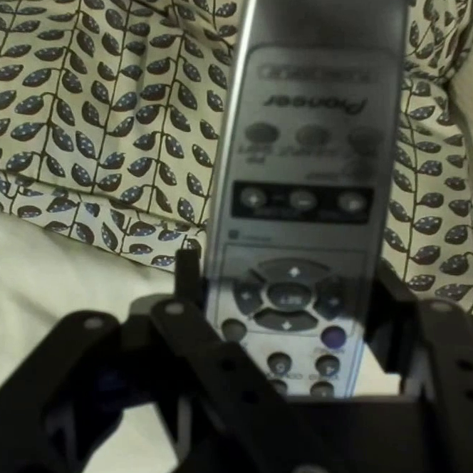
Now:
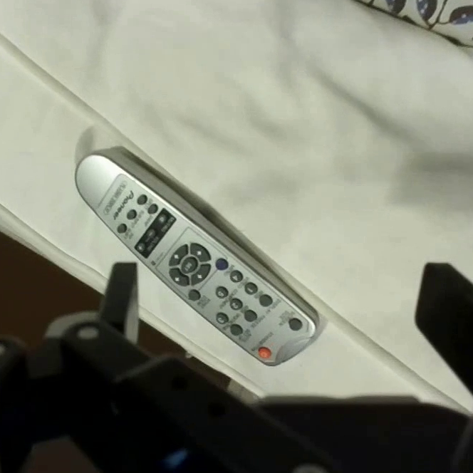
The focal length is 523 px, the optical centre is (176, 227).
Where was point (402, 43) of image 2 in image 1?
[89, 270]
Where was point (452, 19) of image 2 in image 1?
[131, 251]
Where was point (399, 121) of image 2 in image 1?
hidden
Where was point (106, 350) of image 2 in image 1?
on the gripper
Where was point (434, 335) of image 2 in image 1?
on the gripper
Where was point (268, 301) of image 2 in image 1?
out of view
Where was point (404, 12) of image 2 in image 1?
[95, 244]
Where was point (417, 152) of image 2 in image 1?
hidden
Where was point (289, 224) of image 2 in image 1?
out of view
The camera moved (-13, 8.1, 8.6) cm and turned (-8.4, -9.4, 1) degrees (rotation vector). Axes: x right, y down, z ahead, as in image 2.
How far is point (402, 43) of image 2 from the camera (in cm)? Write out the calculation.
In image 1: (89, 270)
Lens distortion: small
With the camera's turn undone = (89, 270) rotated by (8.4, 9.4, -1) degrees = (176, 194)
Disparity in x = 176 - 402 = -226 px
Pixels from centre = 176 - 176 = 0 px
Depth = (focal length × move right - pixels from centre × move ahead) / disparity = (523 × (-13) - 0 × 8.6) / (-226) = (-6799 - 0) / (-226) = -6799 / (-226) = 30.1 cm
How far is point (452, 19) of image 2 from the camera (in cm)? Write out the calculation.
In image 1: (131, 251)
Lens distortion: small
With the camera's turn undone = (131, 251) rotated by (8.4, 9.4, -1) degrees = (217, 174)
Disparity in x = 217 - 452 = -235 px
Pixels from centre = 217 - 176 = 41 px
Depth = (focal length × move right - pixels from centre × move ahead) / disparity = (523 × (-13) - 41 × 8.6) / (-235) = (-6799 - 352.6) / (-235) = -7151.6 / (-235) = 30.4 cm
